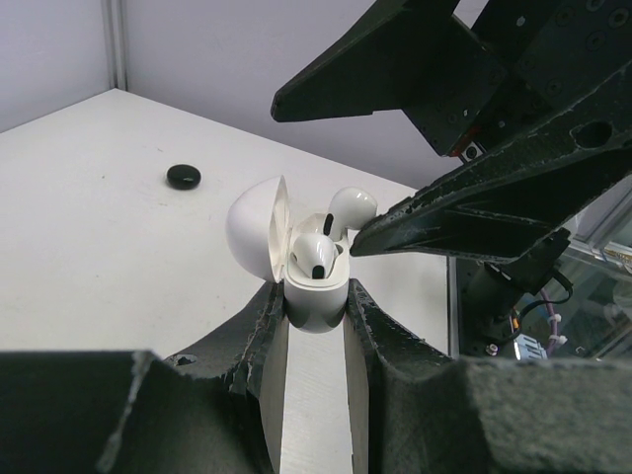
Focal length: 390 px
The spot at [299, 235] sits 124 mm from the camera.
The distance of the spot at [161, 252] from the spot at [350, 197] is about 393 mm.
From the viewpoint of this photo, the spot at [369, 447] is 70 mm away.
Relative to the camera, the spot at [130, 206] sits at a depth of 519 mm.
distance from the spot at [377, 229] to the spot at [612, 261] is roughly 792 mm
Looking at the spot at [161, 252] and the spot at [377, 229], the one further back is the spot at [161, 252].
The z-distance from the camera to the spot at [350, 197] is 132 mm.
